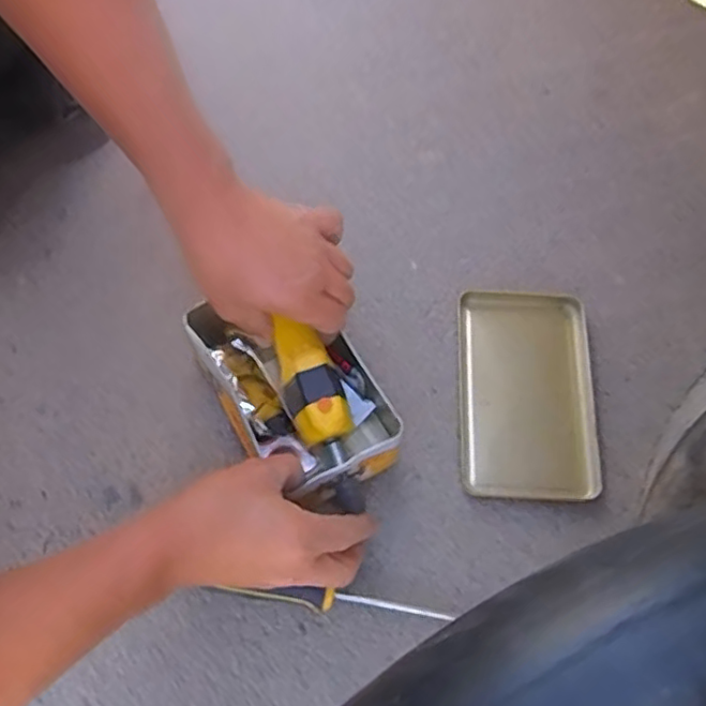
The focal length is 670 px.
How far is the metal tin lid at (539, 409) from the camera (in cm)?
52.7
